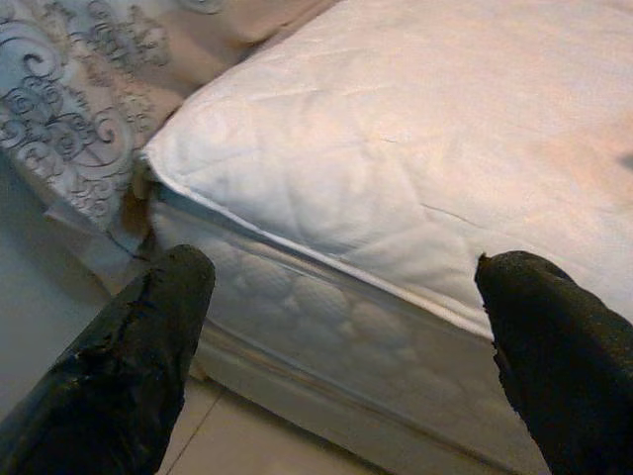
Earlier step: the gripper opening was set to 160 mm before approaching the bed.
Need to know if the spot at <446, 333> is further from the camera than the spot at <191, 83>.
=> no
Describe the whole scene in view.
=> A corner of a bed is seen from above, with a quilted white pad or mattress on top of a thicker mattress and base. Fabric with a swirling pattern is bunched at the upper left, and pale floor tiles show below. Two dark gripper fingers reach in from the bottom corners.
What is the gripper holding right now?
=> Nothing; its fingers are apart.
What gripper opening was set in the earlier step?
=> 160 mm
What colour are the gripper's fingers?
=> Black
